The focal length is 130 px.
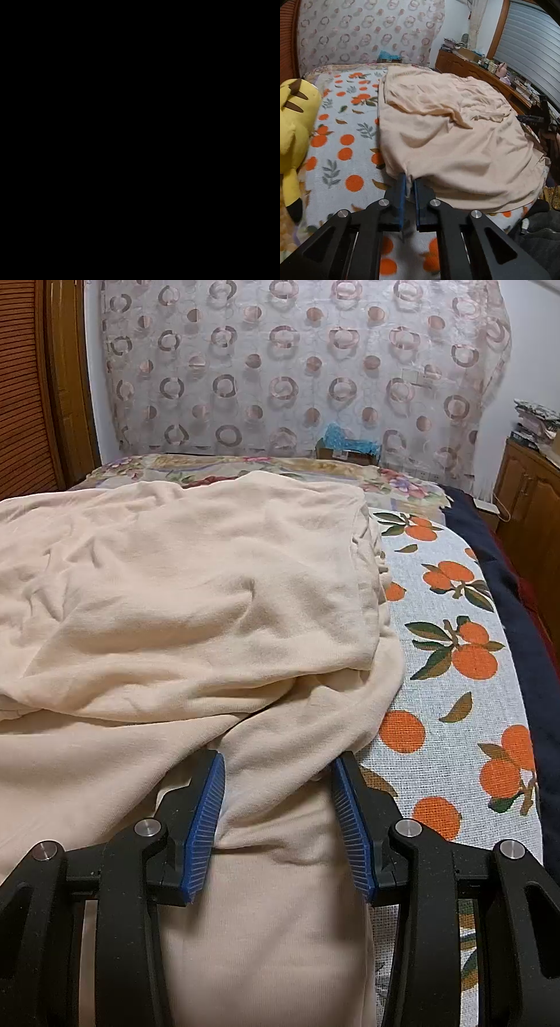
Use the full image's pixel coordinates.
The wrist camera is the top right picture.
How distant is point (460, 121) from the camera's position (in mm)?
245

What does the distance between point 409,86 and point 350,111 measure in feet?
0.478

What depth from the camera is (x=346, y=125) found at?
0.180 metres

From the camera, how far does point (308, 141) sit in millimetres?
356

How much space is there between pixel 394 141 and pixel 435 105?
0.395ft

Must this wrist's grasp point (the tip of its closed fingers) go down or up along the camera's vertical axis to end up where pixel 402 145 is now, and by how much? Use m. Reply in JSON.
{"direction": "up", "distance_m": 0.033}

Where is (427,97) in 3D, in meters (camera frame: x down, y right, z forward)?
(-0.089, 0.017, 0.266)

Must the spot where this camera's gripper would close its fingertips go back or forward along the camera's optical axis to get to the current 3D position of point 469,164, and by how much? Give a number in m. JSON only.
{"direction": "forward", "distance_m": 0.033}

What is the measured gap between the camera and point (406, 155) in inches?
5.99

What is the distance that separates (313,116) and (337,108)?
335 millimetres

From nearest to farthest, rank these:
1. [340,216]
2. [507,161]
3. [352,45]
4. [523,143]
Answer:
[340,216], [507,161], [523,143], [352,45]

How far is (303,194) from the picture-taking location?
0.095 m

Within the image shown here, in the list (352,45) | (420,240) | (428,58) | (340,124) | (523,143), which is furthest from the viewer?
(428,58)

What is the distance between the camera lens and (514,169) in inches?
7.95

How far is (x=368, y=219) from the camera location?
0.192ft

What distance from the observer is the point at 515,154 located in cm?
24.2

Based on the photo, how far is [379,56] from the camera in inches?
66.20

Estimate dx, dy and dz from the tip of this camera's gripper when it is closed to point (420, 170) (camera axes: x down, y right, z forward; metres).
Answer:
(-0.009, 0.011, 0.000)

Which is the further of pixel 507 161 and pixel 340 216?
pixel 507 161

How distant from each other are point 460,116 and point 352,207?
227 mm

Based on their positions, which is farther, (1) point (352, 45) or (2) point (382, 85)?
(1) point (352, 45)

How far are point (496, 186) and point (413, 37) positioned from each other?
2286 millimetres

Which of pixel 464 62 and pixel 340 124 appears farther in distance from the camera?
pixel 464 62

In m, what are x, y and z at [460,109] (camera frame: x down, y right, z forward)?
(-0.067, 0.089, 0.277)

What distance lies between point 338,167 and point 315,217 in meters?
0.067

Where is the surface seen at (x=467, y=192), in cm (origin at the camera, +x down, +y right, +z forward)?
(6.3, 5.9, 14.6)

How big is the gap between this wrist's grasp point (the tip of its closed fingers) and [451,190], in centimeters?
5.1
